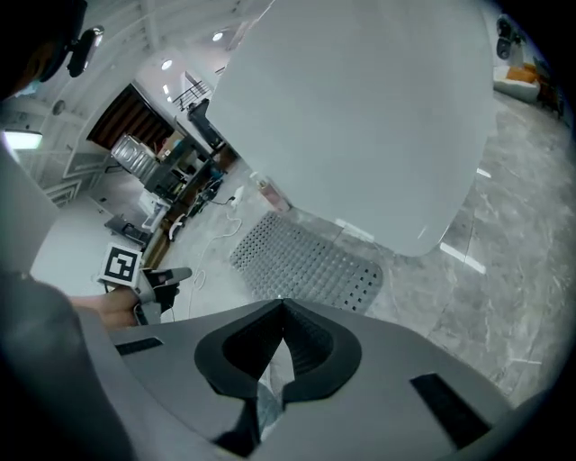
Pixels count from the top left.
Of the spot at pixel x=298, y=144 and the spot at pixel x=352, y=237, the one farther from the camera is the spot at pixel x=352, y=237.
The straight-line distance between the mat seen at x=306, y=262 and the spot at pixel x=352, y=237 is 189 millimetres.
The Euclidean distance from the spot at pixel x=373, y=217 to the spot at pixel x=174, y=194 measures 2793 millimetres.
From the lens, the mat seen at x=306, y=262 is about 497 millimetres away.
